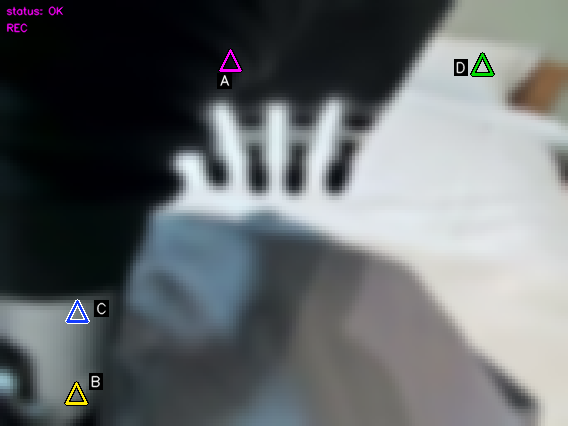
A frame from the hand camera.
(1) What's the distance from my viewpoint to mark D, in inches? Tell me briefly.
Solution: Roughly 38.4 inches.
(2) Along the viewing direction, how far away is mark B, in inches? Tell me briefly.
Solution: Mark B sits about 3.5 inches away.
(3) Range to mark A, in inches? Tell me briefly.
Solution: Close to 2.4 inches.
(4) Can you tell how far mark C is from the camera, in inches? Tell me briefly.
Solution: It's about 2.7 inches away.
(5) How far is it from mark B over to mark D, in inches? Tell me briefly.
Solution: I get 53.0 inches.
